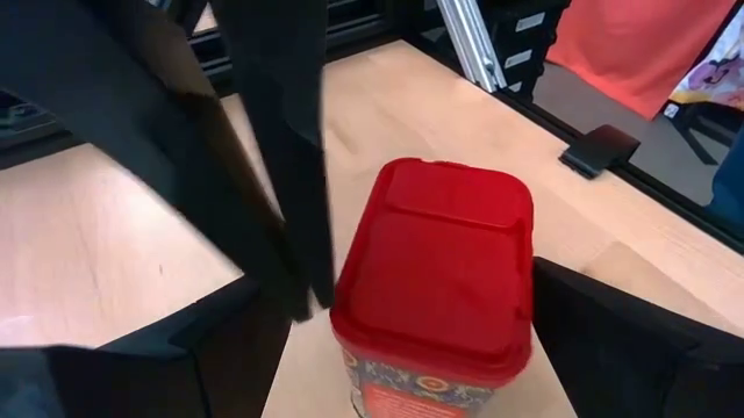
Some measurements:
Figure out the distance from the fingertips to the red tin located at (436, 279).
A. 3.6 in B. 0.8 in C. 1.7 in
B. 0.8 in
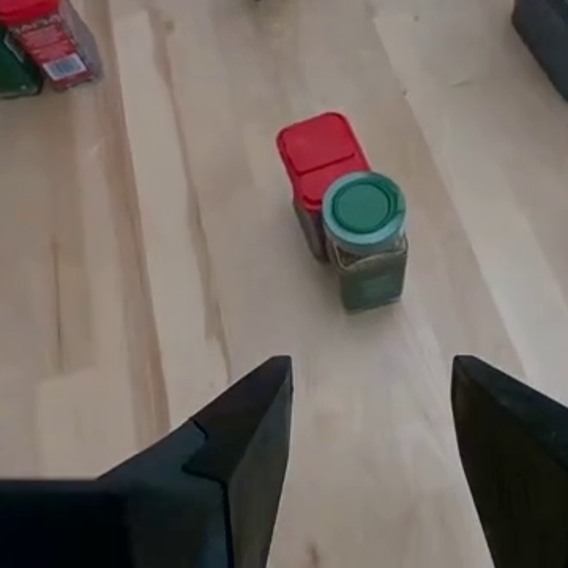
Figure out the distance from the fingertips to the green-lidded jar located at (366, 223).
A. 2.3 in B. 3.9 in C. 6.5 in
C. 6.5 in
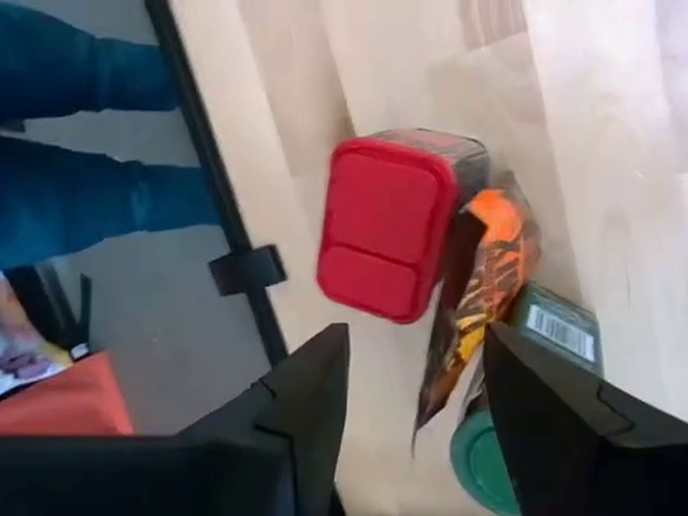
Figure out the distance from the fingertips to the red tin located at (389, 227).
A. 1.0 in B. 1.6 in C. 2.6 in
C. 2.6 in
